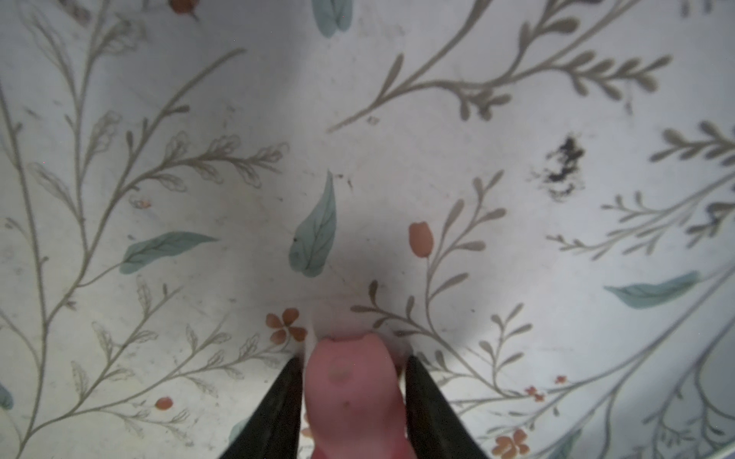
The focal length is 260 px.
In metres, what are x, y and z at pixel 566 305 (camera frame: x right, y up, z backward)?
(0.071, -0.026, -0.086)

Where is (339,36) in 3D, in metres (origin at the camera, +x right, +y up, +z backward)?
(-0.004, 0.043, -0.064)

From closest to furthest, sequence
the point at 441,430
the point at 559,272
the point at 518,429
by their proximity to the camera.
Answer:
the point at 441,430 → the point at 559,272 → the point at 518,429

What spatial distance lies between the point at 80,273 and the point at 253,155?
0.235 ft

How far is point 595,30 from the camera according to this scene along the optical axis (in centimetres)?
6.3

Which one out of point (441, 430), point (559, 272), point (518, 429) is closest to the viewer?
point (441, 430)

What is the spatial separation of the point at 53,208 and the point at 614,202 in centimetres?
16.9

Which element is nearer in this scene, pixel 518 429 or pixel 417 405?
pixel 417 405

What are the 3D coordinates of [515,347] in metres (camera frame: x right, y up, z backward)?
(0.057, -0.041, -0.092)

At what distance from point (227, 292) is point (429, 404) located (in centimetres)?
7.0

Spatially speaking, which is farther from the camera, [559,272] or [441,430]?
[559,272]

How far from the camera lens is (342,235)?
0.262ft

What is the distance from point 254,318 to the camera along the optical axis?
0.294 feet

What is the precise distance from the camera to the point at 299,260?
0.083 m

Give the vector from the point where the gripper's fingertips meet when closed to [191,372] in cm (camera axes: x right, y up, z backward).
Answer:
(-6.0, -0.2, -0.3)

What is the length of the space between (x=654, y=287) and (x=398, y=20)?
11.1cm

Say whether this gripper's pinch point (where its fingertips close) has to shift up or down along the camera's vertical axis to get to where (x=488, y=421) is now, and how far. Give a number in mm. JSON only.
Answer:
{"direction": "down", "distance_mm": 24}

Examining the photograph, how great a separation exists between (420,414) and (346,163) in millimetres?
72

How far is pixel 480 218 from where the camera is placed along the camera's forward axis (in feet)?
0.255

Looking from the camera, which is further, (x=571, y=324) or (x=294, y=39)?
(x=571, y=324)

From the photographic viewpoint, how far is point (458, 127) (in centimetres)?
7.0

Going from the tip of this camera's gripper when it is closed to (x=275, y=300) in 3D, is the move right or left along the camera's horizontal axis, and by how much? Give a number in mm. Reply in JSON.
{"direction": "left", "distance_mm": 26}

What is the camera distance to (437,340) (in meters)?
0.091

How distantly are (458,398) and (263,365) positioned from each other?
0.075m

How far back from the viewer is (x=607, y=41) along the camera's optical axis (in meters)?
0.064

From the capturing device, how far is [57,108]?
0.070m

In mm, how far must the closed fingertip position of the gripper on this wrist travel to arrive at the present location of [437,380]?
33
